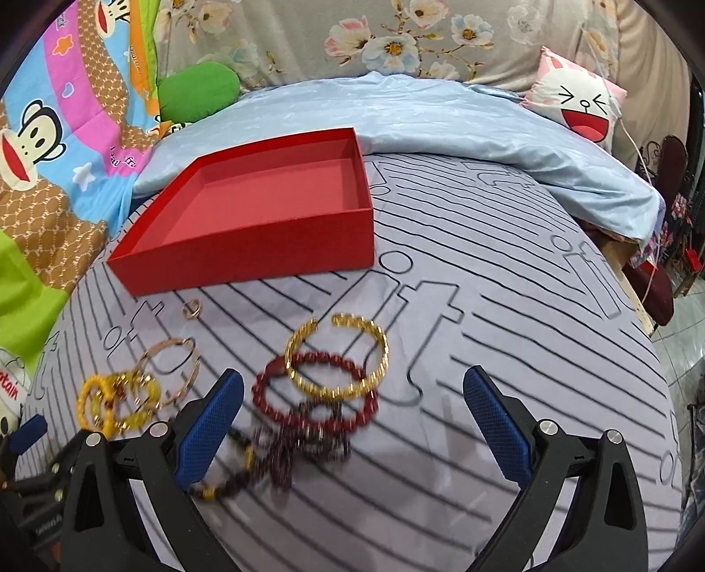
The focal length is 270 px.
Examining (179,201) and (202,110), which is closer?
(179,201)

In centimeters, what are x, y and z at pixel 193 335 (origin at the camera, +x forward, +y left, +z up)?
(17.5, 11.8, -2.9)

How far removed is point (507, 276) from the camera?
0.187 metres

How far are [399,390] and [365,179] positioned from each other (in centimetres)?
15.5

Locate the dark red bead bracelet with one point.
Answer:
(309, 396)

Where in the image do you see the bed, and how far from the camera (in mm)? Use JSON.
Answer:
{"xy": [507, 273], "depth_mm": 190}

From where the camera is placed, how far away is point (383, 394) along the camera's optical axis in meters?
0.141

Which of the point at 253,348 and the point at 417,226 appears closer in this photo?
the point at 253,348

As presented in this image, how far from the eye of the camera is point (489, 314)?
0.168 m

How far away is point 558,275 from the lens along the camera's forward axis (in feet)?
0.603

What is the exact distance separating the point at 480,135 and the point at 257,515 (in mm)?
511

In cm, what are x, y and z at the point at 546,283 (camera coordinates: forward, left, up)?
(17.9, -15.4, 1.1)

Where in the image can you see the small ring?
(193, 308)

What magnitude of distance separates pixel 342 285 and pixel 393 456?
120 mm

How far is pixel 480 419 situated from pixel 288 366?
0.352ft

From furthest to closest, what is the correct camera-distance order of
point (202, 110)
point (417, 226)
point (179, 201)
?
point (202, 110), point (179, 201), point (417, 226)

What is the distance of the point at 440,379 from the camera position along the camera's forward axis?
0.144 metres

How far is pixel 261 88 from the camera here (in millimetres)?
834

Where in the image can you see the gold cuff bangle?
[339, 357]

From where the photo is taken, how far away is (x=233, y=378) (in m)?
0.103

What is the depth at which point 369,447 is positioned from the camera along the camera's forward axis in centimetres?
12.3
